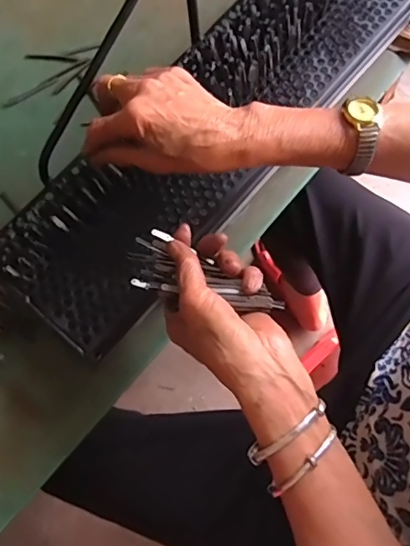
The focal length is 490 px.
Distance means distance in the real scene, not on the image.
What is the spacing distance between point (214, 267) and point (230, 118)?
0.12m

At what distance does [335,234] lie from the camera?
0.59 metres

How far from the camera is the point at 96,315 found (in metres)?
0.43

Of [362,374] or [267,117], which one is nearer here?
[267,117]

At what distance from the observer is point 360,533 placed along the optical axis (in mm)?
301

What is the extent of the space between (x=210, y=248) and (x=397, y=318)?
0.25 meters

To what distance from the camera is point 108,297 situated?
43.2cm

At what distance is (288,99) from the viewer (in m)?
0.48

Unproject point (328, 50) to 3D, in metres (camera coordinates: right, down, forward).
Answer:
(0.128, -0.230, 0.493)

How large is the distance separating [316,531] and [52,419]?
10.34 inches

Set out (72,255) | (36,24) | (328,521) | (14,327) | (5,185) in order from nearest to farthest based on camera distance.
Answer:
(328,521), (72,255), (14,327), (5,185), (36,24)

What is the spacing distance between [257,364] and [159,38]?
0.45m

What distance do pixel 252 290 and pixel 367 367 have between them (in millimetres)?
229

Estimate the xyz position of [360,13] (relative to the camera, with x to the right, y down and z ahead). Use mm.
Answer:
(166, -278, 506)

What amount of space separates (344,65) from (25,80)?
1.197ft

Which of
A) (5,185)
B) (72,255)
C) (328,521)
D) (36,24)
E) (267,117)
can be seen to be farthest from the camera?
(36,24)

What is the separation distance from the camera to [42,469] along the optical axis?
0.45m

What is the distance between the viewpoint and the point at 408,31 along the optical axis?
0.57 m

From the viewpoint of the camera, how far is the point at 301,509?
0.30 meters

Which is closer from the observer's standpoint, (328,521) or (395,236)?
(328,521)

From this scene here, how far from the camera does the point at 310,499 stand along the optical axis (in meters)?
0.30

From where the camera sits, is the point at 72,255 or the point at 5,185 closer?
the point at 72,255

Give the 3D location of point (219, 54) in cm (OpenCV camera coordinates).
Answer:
(1.5, -21.7, 47.4)
